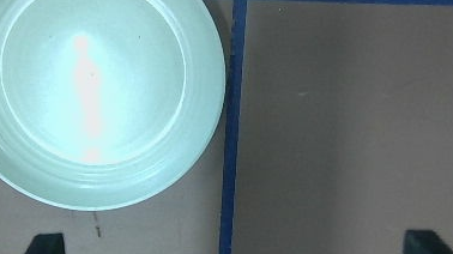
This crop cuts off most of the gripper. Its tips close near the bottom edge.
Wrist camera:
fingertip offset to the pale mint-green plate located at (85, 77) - Left: 3.8 in / up: 0.4 in / forward: 10.3 in.
